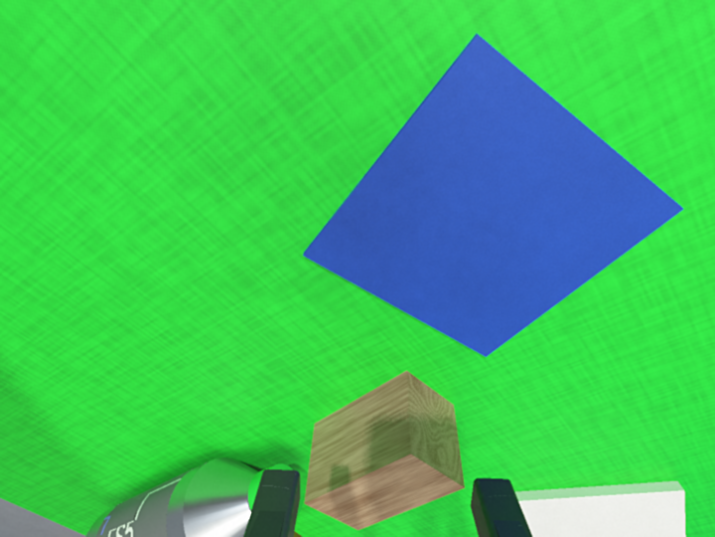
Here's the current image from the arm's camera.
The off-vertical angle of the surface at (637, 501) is 67 deg.
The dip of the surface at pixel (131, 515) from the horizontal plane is 90 deg.
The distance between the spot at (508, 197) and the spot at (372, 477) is 0.142 m.
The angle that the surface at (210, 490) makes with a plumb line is 0 deg.
